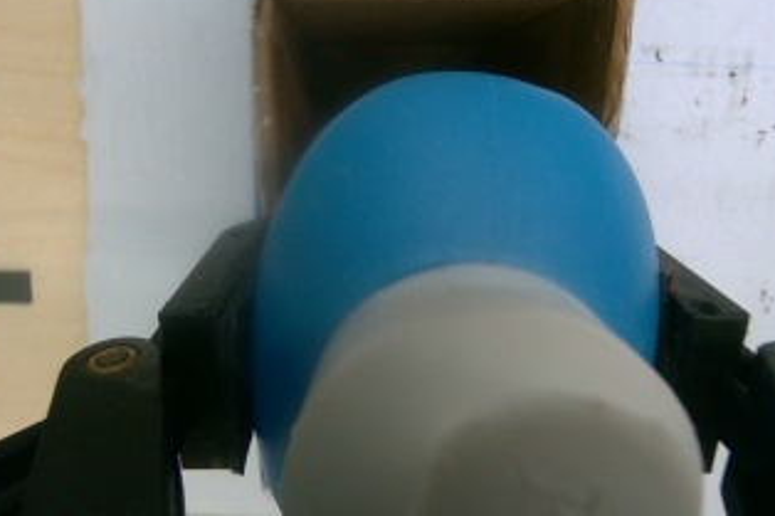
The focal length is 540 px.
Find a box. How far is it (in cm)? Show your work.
Location: (393, 1)
Opposite edges: (255, 66), (625, 66)
Size in pixels = 625 - 255 = 370 px
True size ≈ 10.2 cm
Distance = focal length · true size / size in pixels = 540 · 10.2 / 370 = 14.9 cm
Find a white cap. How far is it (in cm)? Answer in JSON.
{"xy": [489, 440], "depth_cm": 4.6}
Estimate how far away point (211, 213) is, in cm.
32.9
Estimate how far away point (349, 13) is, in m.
0.175
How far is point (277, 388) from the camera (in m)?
0.076
